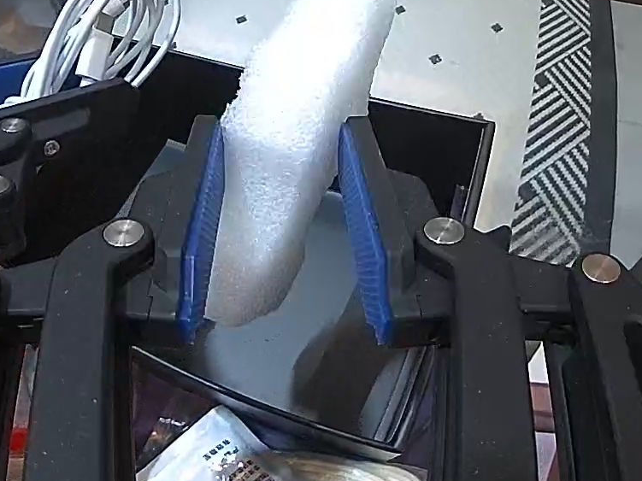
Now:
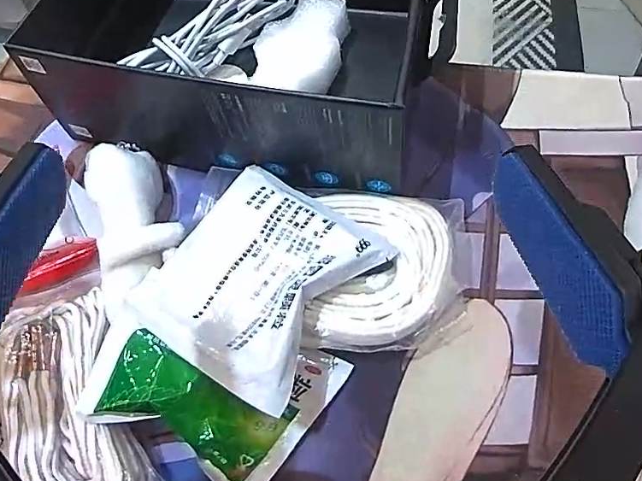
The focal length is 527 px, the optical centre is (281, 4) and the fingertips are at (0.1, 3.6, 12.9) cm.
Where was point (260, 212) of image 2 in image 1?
[219, 473]
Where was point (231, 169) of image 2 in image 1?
[199, 401]
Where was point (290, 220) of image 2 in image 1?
out of view
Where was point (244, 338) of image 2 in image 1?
out of view
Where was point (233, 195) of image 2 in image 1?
[193, 442]
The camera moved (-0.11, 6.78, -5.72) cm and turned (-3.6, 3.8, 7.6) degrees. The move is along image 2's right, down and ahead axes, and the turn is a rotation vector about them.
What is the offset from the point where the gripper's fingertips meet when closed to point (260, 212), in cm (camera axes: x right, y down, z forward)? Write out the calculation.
In image 1: (219, 473)
Lens distortion: too large to triangulate
Depth ≈ 18.4 cm
Right of the camera ≈ -0.8 cm
Down from the camera ≈ 7.7 cm
From the fingertips = (right, down, depth) - fingertips = (-0.8, 7.7, 18.4) - (0.1, 3.6, 12.9) = (-0.9, 4.1, 5.5) cm
Would closing now pinch that exact spot? no
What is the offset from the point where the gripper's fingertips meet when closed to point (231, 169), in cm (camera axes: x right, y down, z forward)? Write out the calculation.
In image 1: (199, 401)
Lens distortion: too large to triangulate
Depth ≈ 21.6 cm
Right of the camera ≈ -2.1 cm
Down from the camera ≈ 7.0 cm
From the fingertips = (right, down, depth) - fingertips = (-2.1, 7.0, 21.6) - (0.1, 3.6, 12.9) = (-2.2, 3.4, 8.7) cm
Would closing now pinch that exact spot? no
